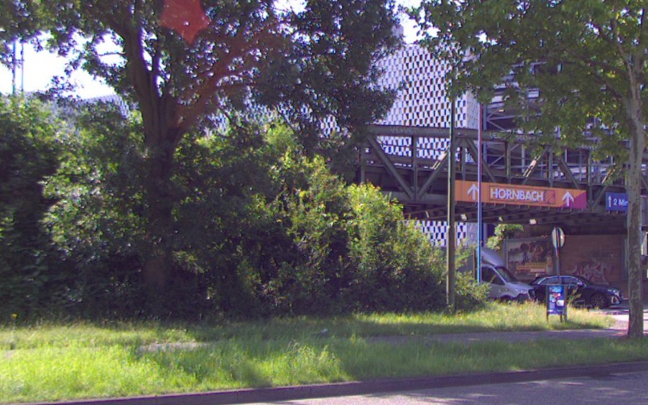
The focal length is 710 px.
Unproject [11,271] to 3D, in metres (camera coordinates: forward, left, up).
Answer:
(20.07, 8.45, -1.83)

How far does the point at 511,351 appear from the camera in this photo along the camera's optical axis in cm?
1202

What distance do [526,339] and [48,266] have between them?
13.9 meters

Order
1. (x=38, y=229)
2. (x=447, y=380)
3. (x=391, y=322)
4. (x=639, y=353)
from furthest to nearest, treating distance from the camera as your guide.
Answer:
1. (x=38, y=229)
2. (x=391, y=322)
3. (x=639, y=353)
4. (x=447, y=380)

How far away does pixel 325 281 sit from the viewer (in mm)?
23333

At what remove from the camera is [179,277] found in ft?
75.2

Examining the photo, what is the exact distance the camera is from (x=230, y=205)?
65.4 ft

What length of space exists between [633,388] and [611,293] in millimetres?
26121

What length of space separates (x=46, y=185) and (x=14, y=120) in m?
5.71

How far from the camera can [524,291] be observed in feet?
104

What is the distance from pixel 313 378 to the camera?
9.60m

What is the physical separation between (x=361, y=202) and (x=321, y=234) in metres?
2.11

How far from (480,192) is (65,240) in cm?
2086

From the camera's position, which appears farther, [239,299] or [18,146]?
[18,146]

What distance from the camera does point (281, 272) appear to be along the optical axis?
22454mm

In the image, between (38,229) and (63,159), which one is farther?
(38,229)

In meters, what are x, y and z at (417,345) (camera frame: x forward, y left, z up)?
(13.01, -1.76, -2.58)

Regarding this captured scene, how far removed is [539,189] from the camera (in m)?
37.7

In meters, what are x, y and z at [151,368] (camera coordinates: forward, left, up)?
(9.36, 2.22, -2.08)

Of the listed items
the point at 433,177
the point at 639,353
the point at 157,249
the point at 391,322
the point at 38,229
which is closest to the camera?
the point at 639,353

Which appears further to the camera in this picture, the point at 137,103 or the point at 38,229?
the point at 38,229

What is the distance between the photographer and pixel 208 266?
22.5 meters

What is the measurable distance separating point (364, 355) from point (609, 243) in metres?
41.1
